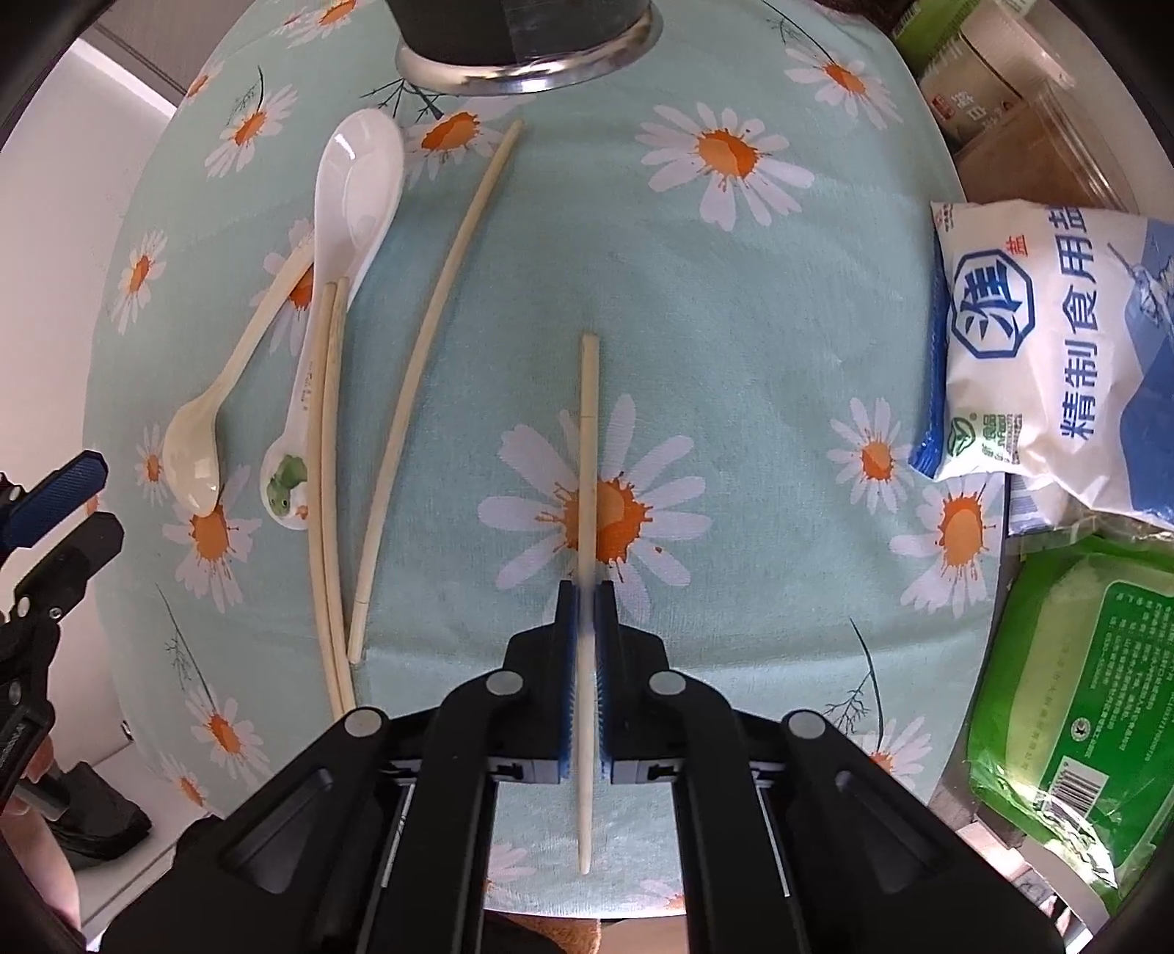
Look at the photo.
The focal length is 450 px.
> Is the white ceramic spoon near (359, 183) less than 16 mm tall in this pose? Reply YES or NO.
NO
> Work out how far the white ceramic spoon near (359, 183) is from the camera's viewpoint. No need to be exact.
107 mm
